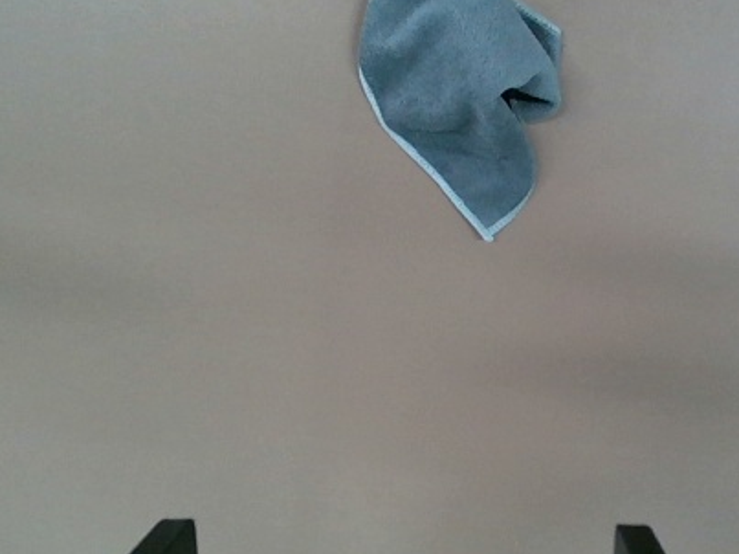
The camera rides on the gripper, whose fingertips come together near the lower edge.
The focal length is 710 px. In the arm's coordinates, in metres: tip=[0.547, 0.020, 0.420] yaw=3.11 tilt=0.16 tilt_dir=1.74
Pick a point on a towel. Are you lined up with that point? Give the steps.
Towel: pixel (461, 61)
Spot straight below the gripper: (422, 210)
Error right in the image ≈ 0.030 m
Error up in the image ≈ 0.115 m
Image right, in the arm's axes = (cos(yaw), sin(yaw)) = (cos(3.11), sin(3.11)) = (-1.000, 0.032)
Image up, in the arm's axes = (-sin(yaw), cos(yaw)) = (-0.032, -1.000)
Move = error right × image right + error up × image up = 0.030 × (-1.000, 0.032) + 0.115 × (-0.032, -1.000) = (-0.034, -0.114) m
New position = tip + move = (0.547, 0.020) + (-0.034, -0.114) = (0.513, -0.094) m
Distance to move = √((-0.034)² + (-0.114)²) = 0.119 m
Lined up (within 0.02 m)? 0.119 ≥ 0.02, so no
